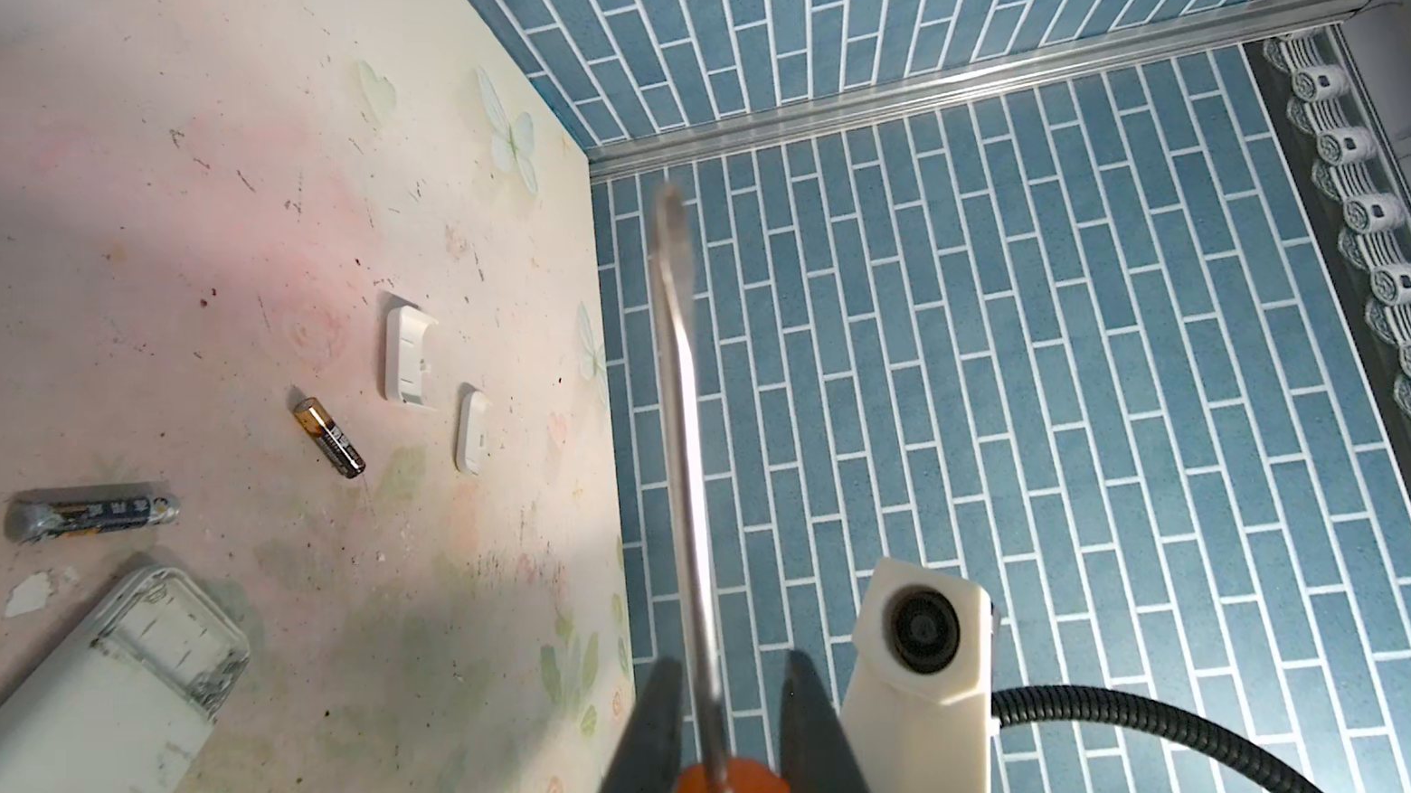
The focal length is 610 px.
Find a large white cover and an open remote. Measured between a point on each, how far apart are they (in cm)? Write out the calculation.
Large white cover: at (406, 358), depth ≈ 36.0 cm
Open remote: at (70, 694), depth ≈ 17.3 cm
Gap in the image plane ≈ 8.1 cm
Depth gap = 36.0 - 17.3 = 18.7 cm
Total distance = sqrt(gap in the image plane^2 + depth gap^2) = sqrt(8.1^2 + 18.7^2) = 20.4 cm
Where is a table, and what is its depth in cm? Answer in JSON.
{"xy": [164, 160], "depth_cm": 24.0}
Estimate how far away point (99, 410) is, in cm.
20.5
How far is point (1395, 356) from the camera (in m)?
0.644
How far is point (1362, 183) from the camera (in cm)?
68.4
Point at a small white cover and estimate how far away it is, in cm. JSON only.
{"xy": [470, 430], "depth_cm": 41.5}
